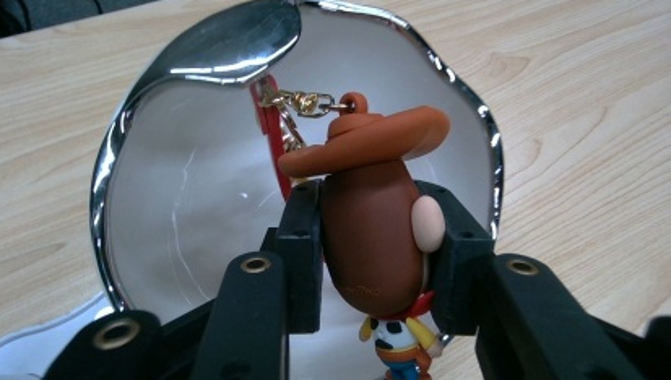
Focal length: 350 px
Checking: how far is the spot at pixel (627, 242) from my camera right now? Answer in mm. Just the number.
202
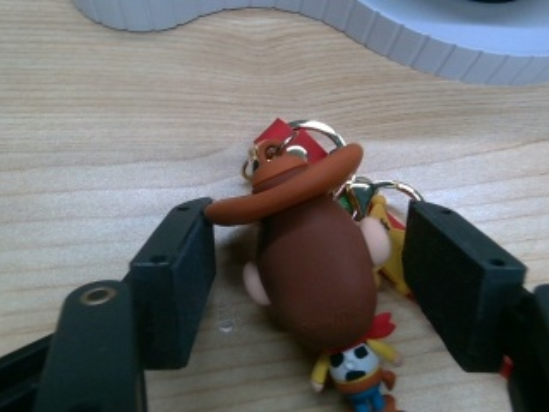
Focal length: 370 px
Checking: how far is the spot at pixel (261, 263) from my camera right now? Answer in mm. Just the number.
82
